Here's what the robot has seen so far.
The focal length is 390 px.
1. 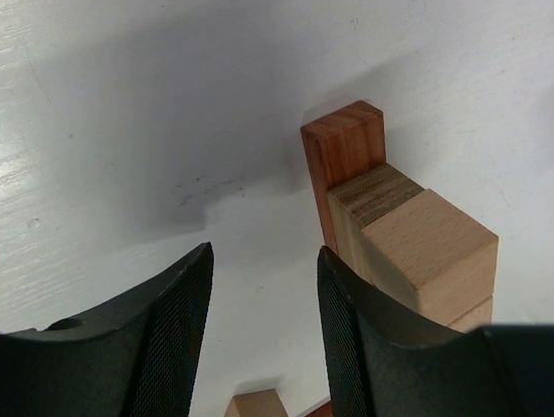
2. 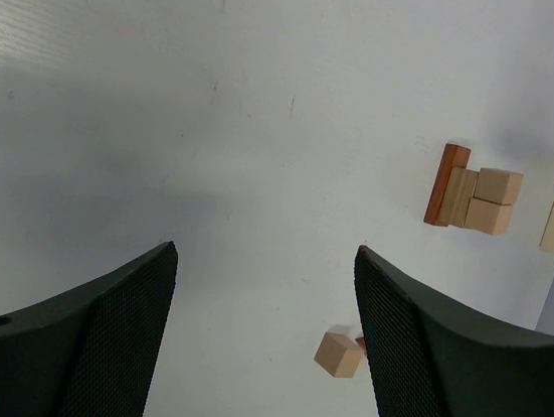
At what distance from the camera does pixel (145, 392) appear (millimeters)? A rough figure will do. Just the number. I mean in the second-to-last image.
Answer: 77
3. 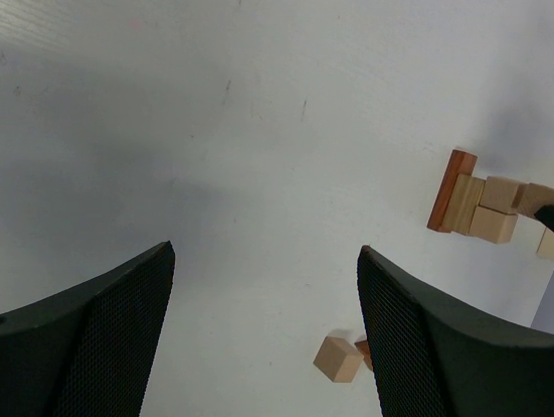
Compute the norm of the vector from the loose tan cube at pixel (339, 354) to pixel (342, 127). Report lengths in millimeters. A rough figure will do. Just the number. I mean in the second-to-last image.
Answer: 208
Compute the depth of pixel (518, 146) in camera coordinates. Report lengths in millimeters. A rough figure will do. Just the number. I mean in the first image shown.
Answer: 219
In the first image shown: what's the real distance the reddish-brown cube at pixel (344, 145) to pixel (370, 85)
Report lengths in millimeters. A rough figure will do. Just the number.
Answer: 29
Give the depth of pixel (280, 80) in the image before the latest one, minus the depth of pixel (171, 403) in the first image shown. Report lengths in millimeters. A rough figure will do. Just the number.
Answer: 183
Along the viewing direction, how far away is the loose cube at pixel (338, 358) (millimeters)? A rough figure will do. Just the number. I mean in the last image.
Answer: 367
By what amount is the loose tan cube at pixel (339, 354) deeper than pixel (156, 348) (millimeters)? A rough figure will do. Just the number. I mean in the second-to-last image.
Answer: 241
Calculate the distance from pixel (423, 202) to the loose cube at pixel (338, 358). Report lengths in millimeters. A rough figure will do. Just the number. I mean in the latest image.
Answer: 181
